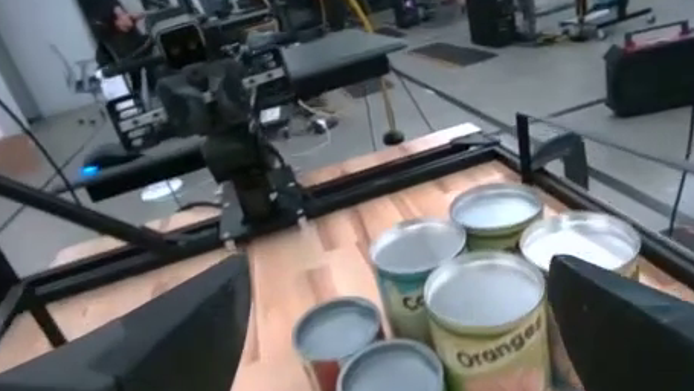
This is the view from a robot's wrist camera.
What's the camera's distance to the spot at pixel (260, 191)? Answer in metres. Approximately 0.713 metres.
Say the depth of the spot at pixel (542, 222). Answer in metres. Roughly 0.321 metres.
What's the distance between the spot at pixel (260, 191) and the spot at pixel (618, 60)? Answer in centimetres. About 240.6 centimetres.
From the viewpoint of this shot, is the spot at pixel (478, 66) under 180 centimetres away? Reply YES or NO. NO
